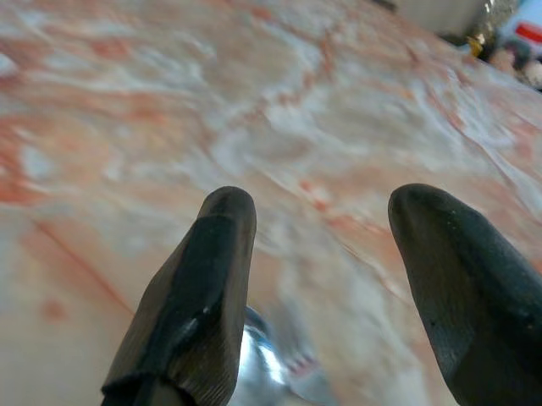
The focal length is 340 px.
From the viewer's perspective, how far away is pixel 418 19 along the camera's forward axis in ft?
3.009

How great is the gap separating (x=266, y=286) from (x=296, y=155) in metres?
0.140

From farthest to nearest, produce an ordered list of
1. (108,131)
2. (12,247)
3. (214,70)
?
1. (214,70)
2. (108,131)
3. (12,247)

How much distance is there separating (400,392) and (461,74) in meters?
0.574

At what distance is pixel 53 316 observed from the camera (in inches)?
6.85

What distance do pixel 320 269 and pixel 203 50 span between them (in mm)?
316

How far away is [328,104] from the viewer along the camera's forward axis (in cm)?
39.5

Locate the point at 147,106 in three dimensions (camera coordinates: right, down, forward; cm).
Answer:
(-11.3, -8.7, 31.2)

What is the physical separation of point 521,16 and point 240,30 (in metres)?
1.098

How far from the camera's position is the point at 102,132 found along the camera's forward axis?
0.276 meters

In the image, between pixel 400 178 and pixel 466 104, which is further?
pixel 466 104

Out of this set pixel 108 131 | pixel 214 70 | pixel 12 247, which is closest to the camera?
pixel 12 247

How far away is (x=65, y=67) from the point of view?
0.326 metres

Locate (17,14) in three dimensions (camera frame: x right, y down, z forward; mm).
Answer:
(-276, -204, 372)

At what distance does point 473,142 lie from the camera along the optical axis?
0.422 meters

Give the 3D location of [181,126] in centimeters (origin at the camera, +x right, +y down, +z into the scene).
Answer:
(-8.0, -6.7, 30.3)

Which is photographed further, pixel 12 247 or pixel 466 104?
pixel 466 104

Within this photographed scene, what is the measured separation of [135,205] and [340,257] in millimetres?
148

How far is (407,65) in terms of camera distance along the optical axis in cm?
55.1

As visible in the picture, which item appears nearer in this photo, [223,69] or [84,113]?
[84,113]

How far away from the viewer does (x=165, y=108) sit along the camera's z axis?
0.316m

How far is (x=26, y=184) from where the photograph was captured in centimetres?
22.5

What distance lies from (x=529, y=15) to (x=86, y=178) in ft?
4.569
